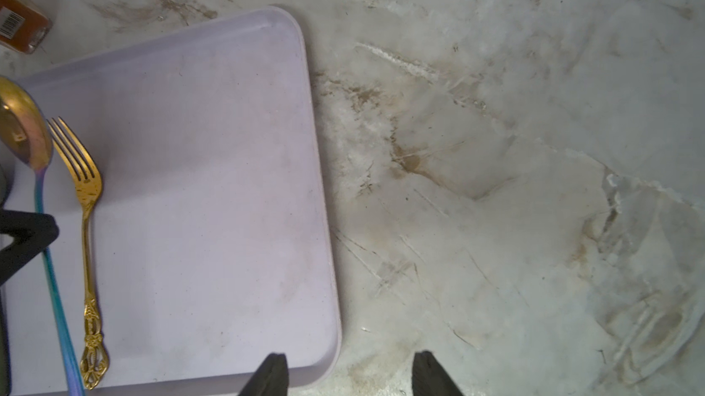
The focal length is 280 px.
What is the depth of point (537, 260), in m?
0.189
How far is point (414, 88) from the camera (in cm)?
21.2
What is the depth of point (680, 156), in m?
0.182
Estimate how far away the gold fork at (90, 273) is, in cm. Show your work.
Real size ≈ 19.0 cm
Edge pixels: (71, 130), (104, 373)
Size in the image = √((104 - 71)² + (373 - 130)²) = 245 px
Depth = focal length · real size / size in the image = 280 · 19.0 / 245 = 21.7 cm
